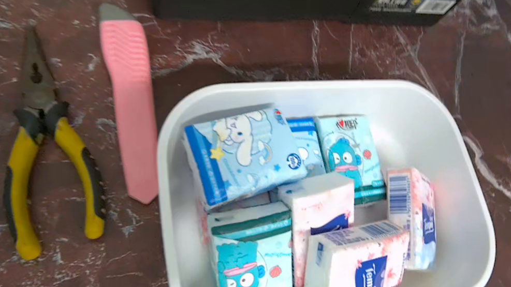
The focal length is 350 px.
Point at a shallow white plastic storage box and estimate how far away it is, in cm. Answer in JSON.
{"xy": [416, 133], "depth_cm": 32.0}
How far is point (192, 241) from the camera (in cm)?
25.8
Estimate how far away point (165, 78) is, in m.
0.298
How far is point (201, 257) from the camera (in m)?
0.256
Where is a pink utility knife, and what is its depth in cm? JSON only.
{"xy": [123, 36], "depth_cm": 28.1}
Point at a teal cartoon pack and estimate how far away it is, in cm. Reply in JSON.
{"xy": [244, 152], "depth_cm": 23.4}
